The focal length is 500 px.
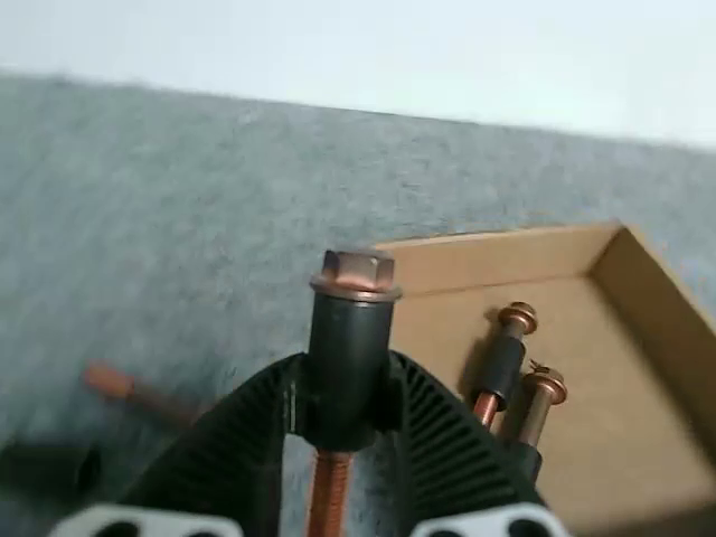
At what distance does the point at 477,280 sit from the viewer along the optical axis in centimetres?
28.4

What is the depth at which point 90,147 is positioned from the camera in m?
0.36

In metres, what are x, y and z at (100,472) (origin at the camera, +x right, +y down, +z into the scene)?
(-0.111, 0.083, 0.207)

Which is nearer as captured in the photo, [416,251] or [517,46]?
[416,251]

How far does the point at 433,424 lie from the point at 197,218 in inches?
10.04

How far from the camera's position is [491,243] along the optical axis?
0.881ft

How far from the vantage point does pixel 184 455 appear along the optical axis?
3.40 inches

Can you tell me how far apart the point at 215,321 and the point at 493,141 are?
26.3 centimetres

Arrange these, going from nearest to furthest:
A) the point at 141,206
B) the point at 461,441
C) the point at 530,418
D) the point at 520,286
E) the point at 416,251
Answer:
the point at 461,441 → the point at 530,418 → the point at 416,251 → the point at 520,286 → the point at 141,206

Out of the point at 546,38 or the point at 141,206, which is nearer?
the point at 141,206

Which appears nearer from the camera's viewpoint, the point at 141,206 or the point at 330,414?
the point at 330,414

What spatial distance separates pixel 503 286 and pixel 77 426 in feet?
0.73

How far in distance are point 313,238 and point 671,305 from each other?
0.647 feet

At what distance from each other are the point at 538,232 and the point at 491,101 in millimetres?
181

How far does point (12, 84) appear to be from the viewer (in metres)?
0.41

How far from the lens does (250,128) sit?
389 millimetres

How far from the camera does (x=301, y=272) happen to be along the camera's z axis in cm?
29.1

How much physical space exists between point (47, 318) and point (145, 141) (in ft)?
0.53

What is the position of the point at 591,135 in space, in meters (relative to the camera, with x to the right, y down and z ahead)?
(0.183, -0.111, 0.423)

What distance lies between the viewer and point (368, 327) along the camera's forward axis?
0.389 ft

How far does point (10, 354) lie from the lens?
9.51 inches

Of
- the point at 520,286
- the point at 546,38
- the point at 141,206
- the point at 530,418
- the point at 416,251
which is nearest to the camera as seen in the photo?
the point at 530,418

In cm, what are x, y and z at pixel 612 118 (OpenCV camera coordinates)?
(19.8, -12.4, 41.6)
